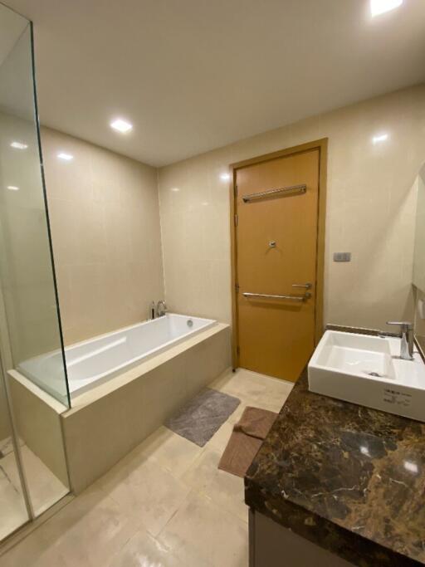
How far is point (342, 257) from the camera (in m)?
2.014
